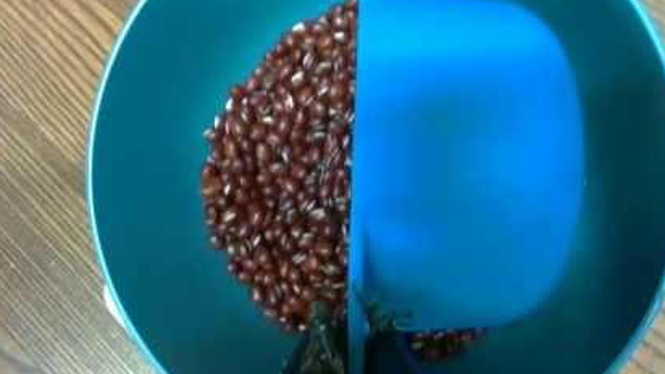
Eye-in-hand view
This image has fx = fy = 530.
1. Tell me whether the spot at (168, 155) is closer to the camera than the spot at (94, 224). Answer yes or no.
No.
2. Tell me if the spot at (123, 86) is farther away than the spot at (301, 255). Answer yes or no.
No.
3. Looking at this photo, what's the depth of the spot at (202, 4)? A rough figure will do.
The spot at (202, 4) sits about 17 cm away.
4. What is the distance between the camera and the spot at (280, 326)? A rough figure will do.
Somewhere near 20 cm.
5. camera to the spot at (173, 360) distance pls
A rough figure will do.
Roughly 16 cm.
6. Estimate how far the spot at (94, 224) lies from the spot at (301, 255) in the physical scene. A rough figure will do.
That's roughly 7 cm.
